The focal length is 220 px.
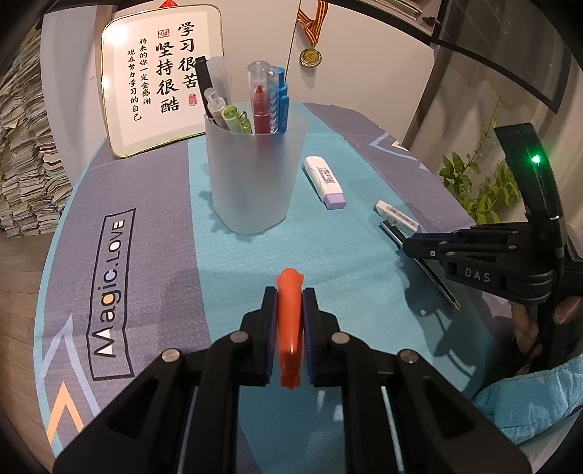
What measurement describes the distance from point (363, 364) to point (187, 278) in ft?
0.451

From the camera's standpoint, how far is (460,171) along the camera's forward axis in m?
0.442

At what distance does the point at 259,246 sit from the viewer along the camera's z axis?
0.185 m

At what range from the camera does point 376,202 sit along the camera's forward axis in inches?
9.94

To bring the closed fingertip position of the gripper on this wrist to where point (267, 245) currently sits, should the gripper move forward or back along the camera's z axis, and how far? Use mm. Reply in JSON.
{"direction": "forward", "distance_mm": 57}

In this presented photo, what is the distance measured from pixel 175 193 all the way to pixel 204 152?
84 mm

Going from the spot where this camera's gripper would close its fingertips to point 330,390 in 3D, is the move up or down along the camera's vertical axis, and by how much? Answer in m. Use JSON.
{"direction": "down", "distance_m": 0.064}

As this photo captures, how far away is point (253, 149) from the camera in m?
0.127

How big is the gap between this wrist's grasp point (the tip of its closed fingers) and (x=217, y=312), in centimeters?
5.5

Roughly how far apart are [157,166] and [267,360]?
26.2cm

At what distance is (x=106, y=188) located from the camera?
0.195 metres

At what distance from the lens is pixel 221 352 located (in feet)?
0.224

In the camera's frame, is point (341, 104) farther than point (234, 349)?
Yes

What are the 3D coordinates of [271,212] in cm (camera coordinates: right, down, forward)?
(-1.7, -2.1, 18.3)

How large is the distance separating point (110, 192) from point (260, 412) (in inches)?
10.40

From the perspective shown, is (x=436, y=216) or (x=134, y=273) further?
(x=436, y=216)

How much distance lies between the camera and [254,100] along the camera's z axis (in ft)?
0.320

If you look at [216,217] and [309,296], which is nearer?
[309,296]

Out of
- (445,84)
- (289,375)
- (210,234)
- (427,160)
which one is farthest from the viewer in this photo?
(427,160)

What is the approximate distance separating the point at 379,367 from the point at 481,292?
233mm

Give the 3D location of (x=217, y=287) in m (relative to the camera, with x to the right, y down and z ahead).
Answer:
(-0.055, 0.036, 0.153)

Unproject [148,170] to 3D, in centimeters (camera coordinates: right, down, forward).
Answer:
(-17.8, -8.4, 22.6)

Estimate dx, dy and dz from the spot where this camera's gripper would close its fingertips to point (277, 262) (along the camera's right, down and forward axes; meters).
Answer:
(-0.012, -0.015, 0.046)

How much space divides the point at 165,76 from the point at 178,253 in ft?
0.857

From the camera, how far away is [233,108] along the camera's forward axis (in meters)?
0.103

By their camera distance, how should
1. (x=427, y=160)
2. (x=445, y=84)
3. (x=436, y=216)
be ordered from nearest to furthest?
(x=436, y=216), (x=445, y=84), (x=427, y=160)

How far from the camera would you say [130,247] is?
0.158 metres
